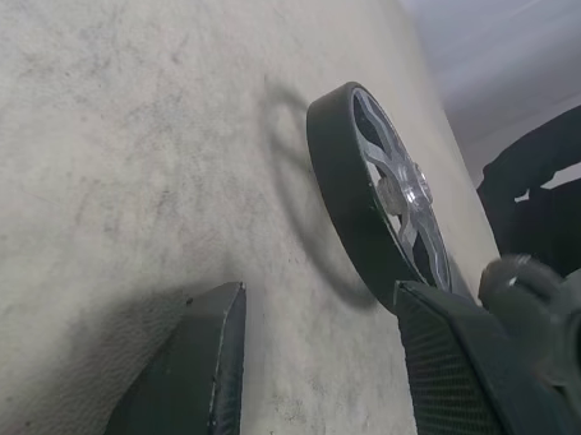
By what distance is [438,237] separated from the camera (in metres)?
0.232

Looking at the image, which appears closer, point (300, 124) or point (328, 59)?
point (300, 124)

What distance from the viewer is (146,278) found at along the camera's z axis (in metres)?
0.089

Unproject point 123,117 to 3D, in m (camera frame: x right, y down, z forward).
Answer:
(-0.034, -0.020, 0.102)

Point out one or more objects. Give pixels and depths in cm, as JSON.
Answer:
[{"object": "rotor", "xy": [379, 202], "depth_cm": 15.6}]

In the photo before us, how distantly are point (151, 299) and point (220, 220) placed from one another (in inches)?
1.37

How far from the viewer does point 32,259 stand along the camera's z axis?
72 millimetres

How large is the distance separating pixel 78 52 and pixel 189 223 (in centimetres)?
4.0

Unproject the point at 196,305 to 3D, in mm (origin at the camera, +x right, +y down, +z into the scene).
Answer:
(-17, 16, 91)

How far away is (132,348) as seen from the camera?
78 millimetres

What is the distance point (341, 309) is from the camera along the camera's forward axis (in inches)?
6.51

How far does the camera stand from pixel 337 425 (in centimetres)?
12.9

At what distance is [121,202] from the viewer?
0.092 meters

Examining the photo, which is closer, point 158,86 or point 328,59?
point 158,86

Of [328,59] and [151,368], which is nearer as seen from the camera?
[151,368]

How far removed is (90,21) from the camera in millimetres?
105

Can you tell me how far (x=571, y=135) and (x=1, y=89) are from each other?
1.030m

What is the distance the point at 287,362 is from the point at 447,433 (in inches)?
1.93
